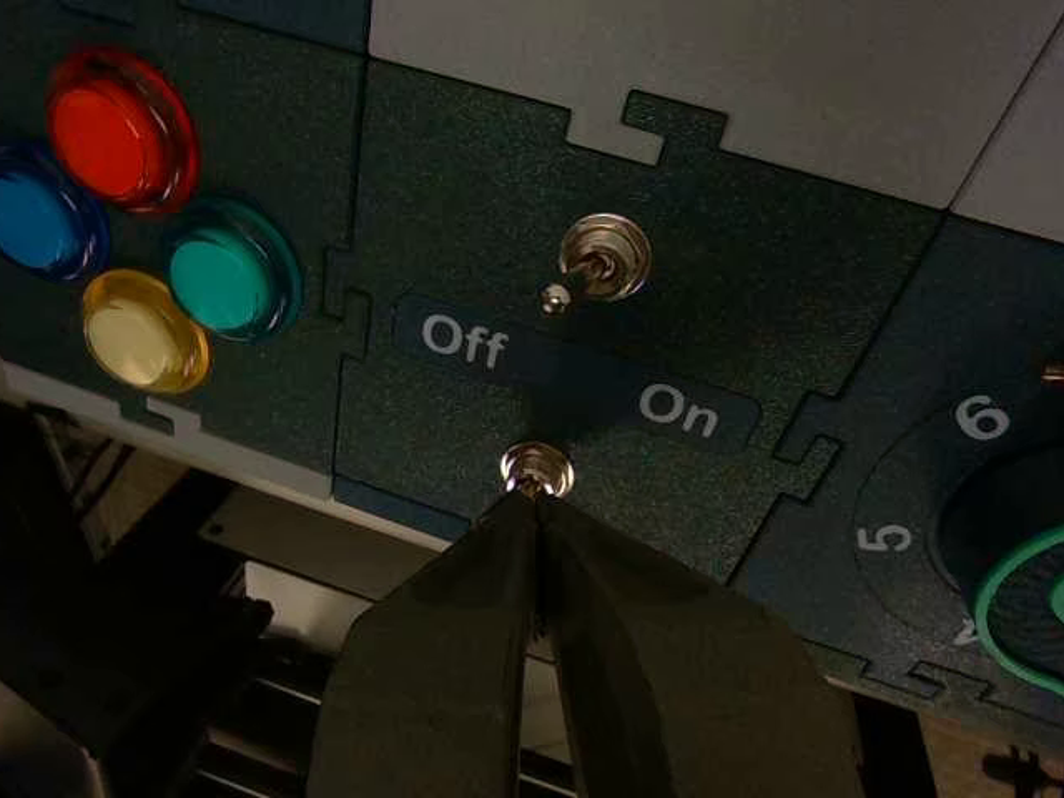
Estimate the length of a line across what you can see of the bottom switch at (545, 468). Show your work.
Actual size: about 1.7 cm
Edge pixels: (499, 463), (573, 472)
Size in the image = sqrt((573 - 499)^2 + (472 - 463)^2) = 75 px
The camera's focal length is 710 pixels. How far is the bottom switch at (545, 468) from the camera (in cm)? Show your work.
Depth = focal length * actual size / size in the image = 710 * 1.7 / 75 = 16.1 cm
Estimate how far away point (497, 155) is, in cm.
12.8
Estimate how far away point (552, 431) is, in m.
0.157
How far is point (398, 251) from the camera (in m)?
0.144
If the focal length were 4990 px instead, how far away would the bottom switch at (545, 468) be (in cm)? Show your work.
Depth = focal length * actual size / size in the image = 4990 * 1.7 / 75 = 113.1 cm
